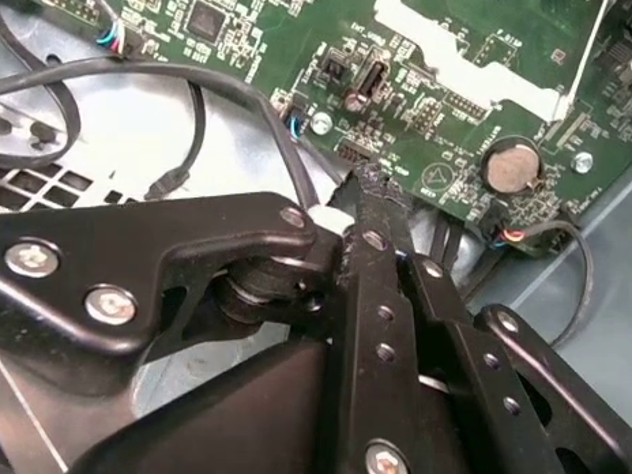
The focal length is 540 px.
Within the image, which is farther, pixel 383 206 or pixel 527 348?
pixel 383 206

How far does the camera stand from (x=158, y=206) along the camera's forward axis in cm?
9.6

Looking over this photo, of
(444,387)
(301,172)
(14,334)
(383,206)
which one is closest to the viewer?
(14,334)

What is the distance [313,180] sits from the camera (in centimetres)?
23.0

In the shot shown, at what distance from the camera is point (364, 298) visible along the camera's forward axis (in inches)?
3.67

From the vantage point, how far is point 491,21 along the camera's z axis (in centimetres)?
17.8

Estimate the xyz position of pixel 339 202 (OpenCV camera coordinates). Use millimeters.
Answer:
(7, -10, 161)

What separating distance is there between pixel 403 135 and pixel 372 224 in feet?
0.261

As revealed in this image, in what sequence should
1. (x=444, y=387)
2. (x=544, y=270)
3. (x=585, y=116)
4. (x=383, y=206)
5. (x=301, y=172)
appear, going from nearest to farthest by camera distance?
(x=444, y=387) < (x=383, y=206) < (x=301, y=172) < (x=585, y=116) < (x=544, y=270)

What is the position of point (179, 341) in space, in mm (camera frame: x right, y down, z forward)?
(-25, 19, 98)

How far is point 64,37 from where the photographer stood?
0.202 meters

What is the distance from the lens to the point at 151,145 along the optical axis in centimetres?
22.5

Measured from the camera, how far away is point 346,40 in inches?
7.27

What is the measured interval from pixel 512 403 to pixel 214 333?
0.180 ft

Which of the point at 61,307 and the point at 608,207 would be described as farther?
the point at 608,207

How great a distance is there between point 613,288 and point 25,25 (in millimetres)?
250

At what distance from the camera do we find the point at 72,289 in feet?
0.229

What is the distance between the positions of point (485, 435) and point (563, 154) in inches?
6.10

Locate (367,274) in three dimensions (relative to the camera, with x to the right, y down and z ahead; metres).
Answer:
(0.010, 0.007, 0.107)

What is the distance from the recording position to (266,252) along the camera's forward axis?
4.16 inches

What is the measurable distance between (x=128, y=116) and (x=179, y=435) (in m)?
0.183

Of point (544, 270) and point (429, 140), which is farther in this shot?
point (544, 270)

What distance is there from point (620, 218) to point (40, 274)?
0.661 feet
